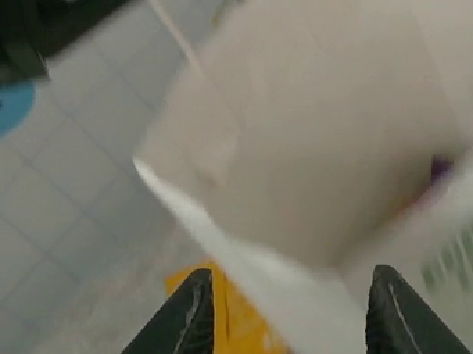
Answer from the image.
| Euclidean distance to the bag at (x=373, y=59) from fingertips | 10 inches |
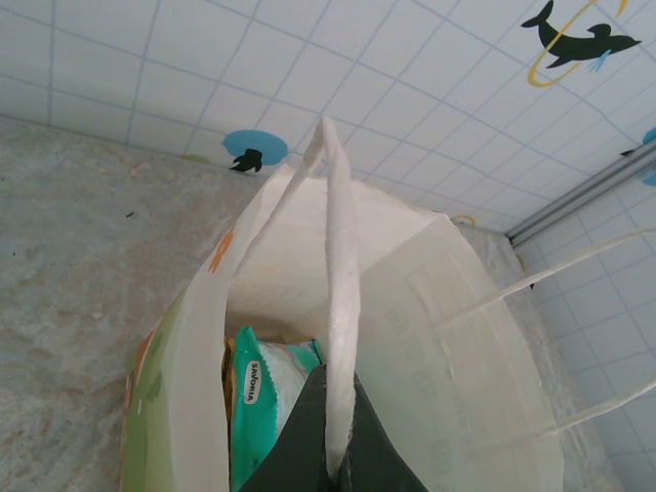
| Euclidean distance to the bag at (x=449, y=378) from fingertips | 7 inches |
